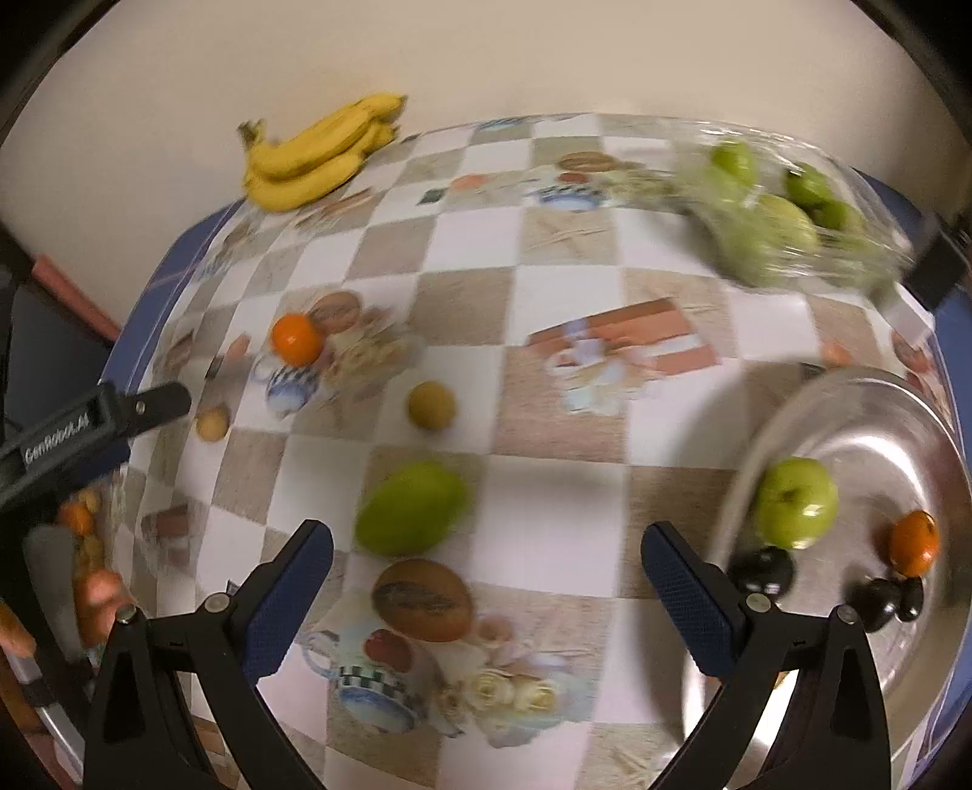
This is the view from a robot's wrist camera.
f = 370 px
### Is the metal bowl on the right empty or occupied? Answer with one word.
Occupied

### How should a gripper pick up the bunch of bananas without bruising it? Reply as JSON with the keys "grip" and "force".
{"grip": "hold near the stem end where the fruits join", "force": "gentle"}

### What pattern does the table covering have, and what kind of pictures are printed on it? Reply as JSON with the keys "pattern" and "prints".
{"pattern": "checkered", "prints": "cups and flowers"}

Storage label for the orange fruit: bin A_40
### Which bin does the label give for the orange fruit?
The label gives bin A_40 for the orange fruit.

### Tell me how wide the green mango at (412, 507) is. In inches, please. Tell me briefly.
Just about 1.5 inches.

